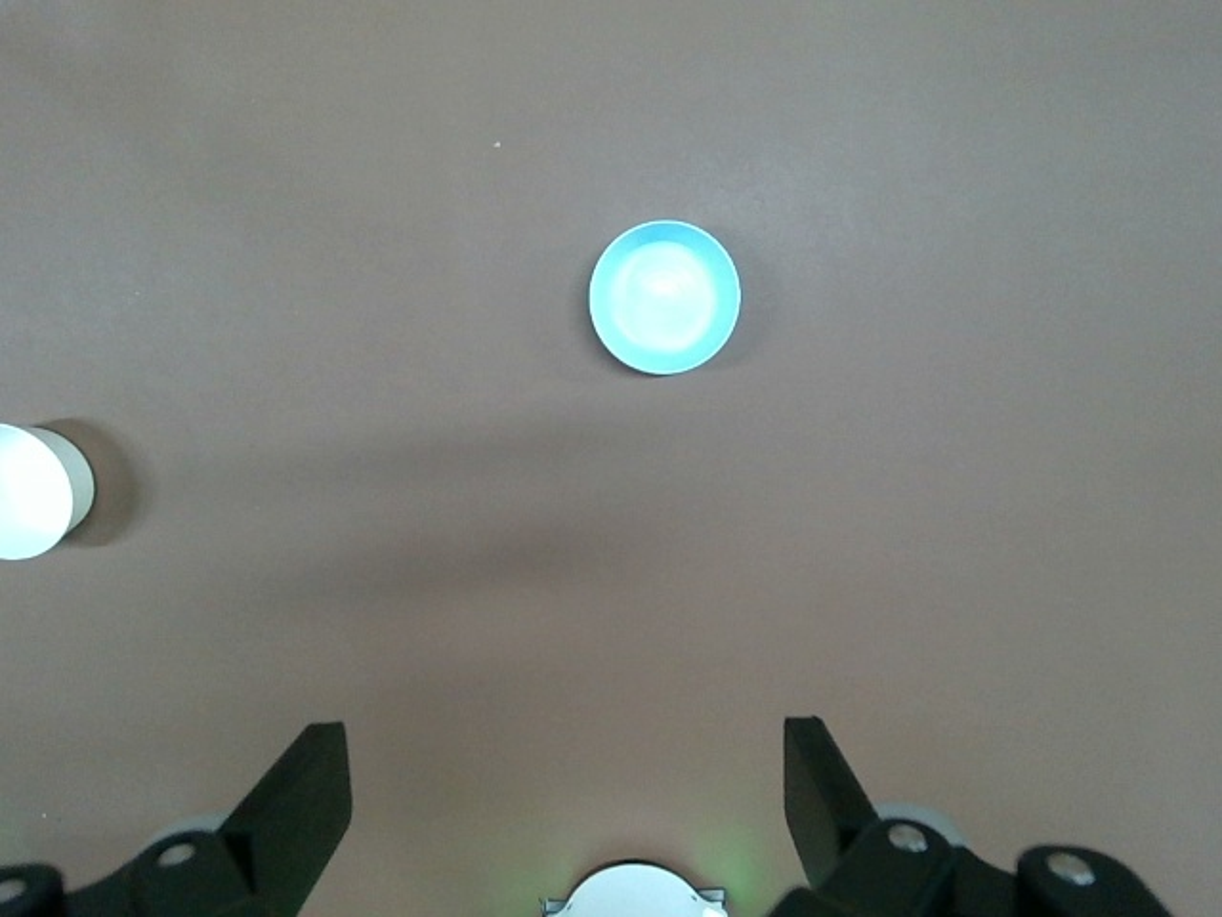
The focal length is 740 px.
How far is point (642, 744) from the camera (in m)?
0.710
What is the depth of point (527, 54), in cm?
59.2
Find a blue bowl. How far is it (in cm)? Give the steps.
Location: (663, 285)
Edge pixels: (665, 220), (665, 373)
Size in the image = 373 − 220 = 153 px
Actual size ≈ 12.3 cm
Depth = focal length × actual size ÷ size in the image = 740 × 12.3 ÷ 153 = 59.5 cm
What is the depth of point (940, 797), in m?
0.714
